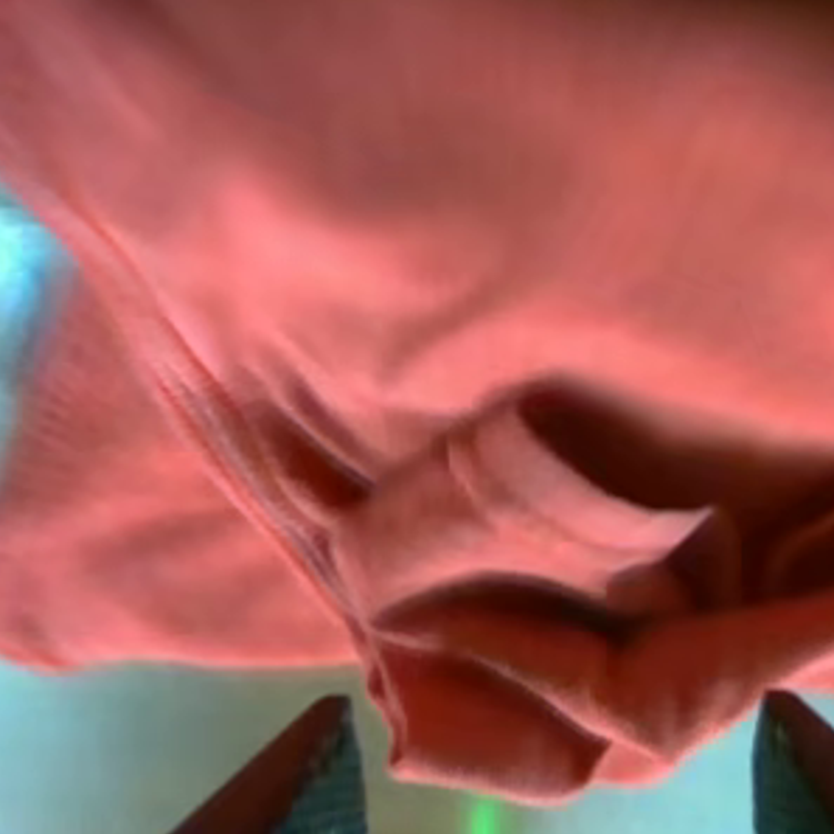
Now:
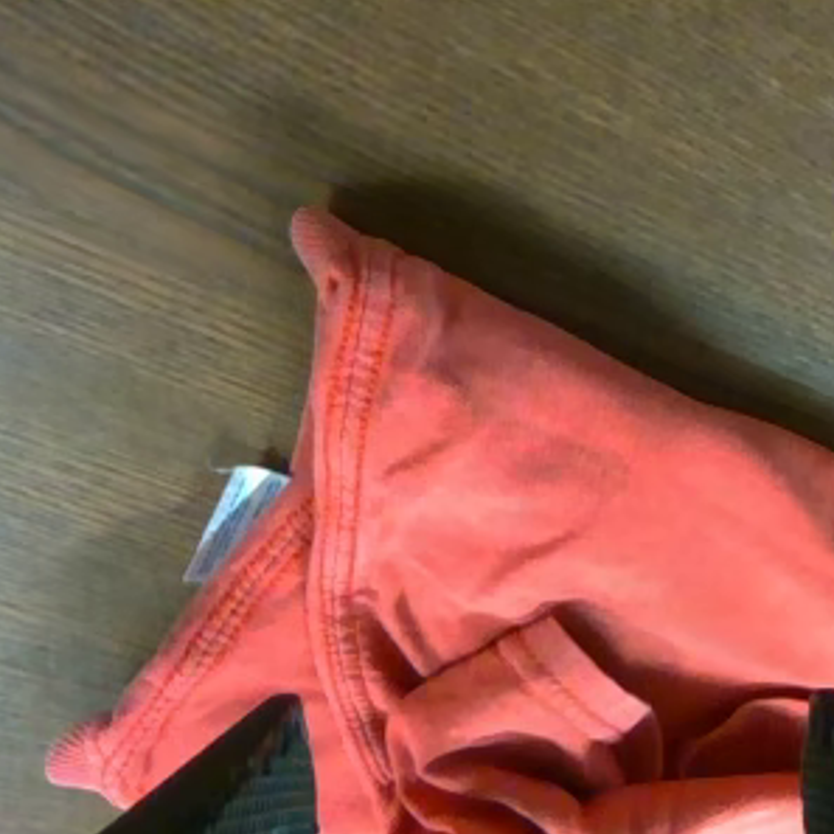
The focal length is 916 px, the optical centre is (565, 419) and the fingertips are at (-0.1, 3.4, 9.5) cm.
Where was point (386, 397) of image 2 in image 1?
[43, 82]
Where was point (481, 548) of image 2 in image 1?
[359, 318]
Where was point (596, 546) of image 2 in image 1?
[555, 293]
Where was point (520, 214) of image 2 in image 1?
out of view
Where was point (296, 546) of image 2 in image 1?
[100, 331]
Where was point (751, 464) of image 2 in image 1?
[833, 109]
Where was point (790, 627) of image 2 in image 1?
out of view
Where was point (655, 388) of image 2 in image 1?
out of view
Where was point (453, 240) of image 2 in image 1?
out of view
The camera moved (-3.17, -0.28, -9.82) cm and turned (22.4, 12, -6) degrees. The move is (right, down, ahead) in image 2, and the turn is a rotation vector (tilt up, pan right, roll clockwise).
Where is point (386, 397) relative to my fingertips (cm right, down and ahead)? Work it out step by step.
In image 1: (43, 82)
Lens distortion: small
Without the rotation = (43, 82) rotated by (-22.4, -12, 6) degrees = (-168, 368)
Parallax in x = -168 − 386 = -554 px
Pixels from centre = -168 − 565 = -733 px
Depth = (focal length × move right − pixels from centre × move ahead) / parallax = (916 × (-3.17) − (-733) × (-9.82)) / (-554) = (-2903.72 − 7198.06) / (-554) = -10101.78 / (-554) = 18.2 cm
Right of the camera = (x − centre x) × depth / focal length = (386 − 565) × 18.2 / 916 = -3.6 cm
Down from the camera = (y − centre y) × depth / focal length = (397 − 419) × 18.2 / 916 = -0.4 cm
Offset = (right, down, depth) − fingertips = (-3.6, -0.4, 18.2) − (-0.1, 3.4, 9.5) = (-3.5, -3.8, 8.7) cm
If I closed now, would that point be between the fingertips? no
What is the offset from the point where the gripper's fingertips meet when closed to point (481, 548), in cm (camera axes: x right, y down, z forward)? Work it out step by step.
In image 1: (359, 318)
Lens distortion: small
Without the rotation = (359, 318) rotated by (-22.4, -12, 6) degrees = (125, 655)
Parallax in x = 125 − 481 = -356 px
Pixels from centre = 125 − 565 = -440 px
Depth = (focal length × move right − pixels from centre × move ahead) / parallax = (916 × (-3.17) − (-440) × (-9.82)) / (-356) = (-2903.72 − 4320.8) / (-356) = -7224.52 / (-356) = 20.3 cm
Right of the camera = (x − centre x) × depth / focal length = (481 − 565) × 20.3 / 916 = -1.9 cm
Down from the camera = (y − centre y) × depth / focal length = (548 − 419) × 20.3 / 916 = 2.9 cm
Offset = (right, down, depth) − fingertips = (-1.9, 2.9, 20.3) − (-0.1, 3.4, 9.5) = (-1.8, -0.5, 10.8) cm
If I closed now, would that point be between the fingertips? no
